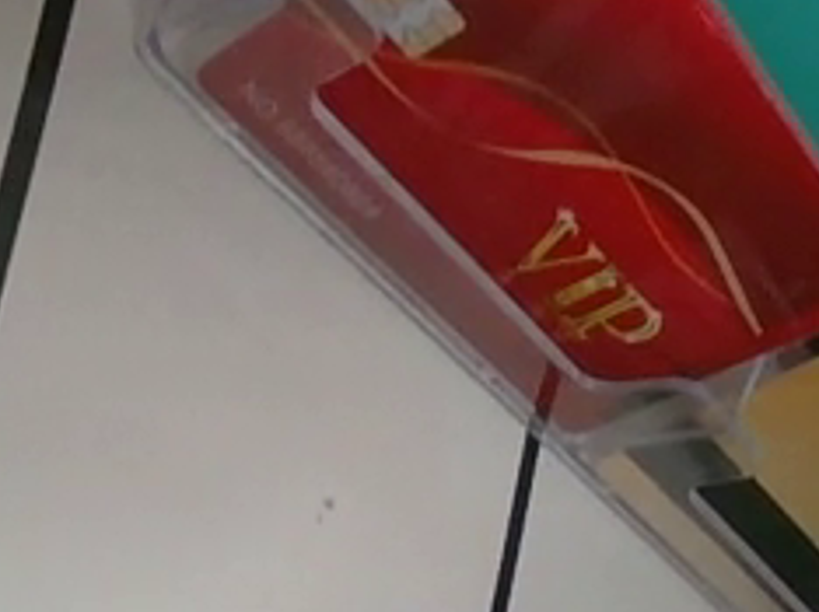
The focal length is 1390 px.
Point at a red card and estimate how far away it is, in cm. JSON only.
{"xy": [565, 99], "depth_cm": 17.1}
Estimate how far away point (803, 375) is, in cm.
20.9
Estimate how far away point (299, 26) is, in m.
0.164
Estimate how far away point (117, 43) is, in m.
0.168
